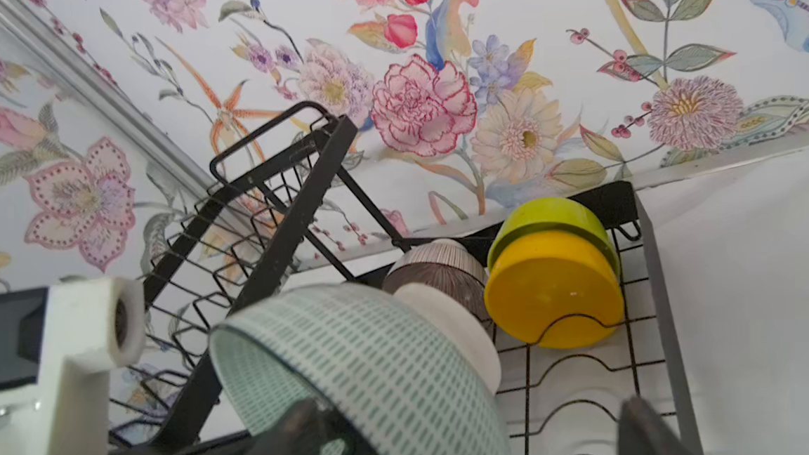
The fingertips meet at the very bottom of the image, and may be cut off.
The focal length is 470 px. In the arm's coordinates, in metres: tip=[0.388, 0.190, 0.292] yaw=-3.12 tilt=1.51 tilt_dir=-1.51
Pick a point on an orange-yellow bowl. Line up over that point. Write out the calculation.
Orange-yellow bowl: pixel (553, 291)
Spot straight below the gripper: below the picture
Offset right in the picture ≈ -0.043 m
Offset up in the picture ≈ 0.238 m
Picture right, in the arm's axes = (cos(yaw), sin(yaw)) = (cos(-3.12), sin(-3.12)) = (-1.000, -0.022)
Picture up, in the arm's axes = (-sin(yaw), cos(yaw)) = (0.022, -1.000)
Move = offset right · picture right + offset up · picture up = -0.043 · (-1.000, -0.022) + 0.238 · (0.022, -1.000) = (0.048, -0.237) m
New position = tip + move = (0.388, 0.190) + (0.048, -0.237) = (0.436, -0.047) m
Length of the move = √(0.048² + (-0.237)²) = 0.242 m
Already lined up (within 0.02 m)? 0.242 ≥ 0.02, so no
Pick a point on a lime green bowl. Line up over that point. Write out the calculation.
Lime green bowl: pixel (553, 212)
Spot straight below the gripper: below the picture
Offset right in the picture ≈ -0.011 m
Offset up in the picture ≈ 0.260 m
Picture right, in the arm's axes = (cos(yaw), sin(yaw)) = (cos(-3.12), sin(-3.12)) = (-1.000, -0.022)
Picture up, in the arm's axes = (-sin(yaw), cos(yaw)) = (0.022, -1.000)
Move = offset right · picture right + offset up · picture up = -0.011 · (-1.000, -0.022) + 0.260 · (0.022, -1.000) = (0.017, -0.260) m
New position = tip + move = (0.388, 0.190) + (0.017, -0.260) = (0.405, -0.070) m
Length of the move = √(0.017² + (-0.260)²) = 0.261 m
Already lined up (within 0.02 m)? 0.261 ≥ 0.02, so no
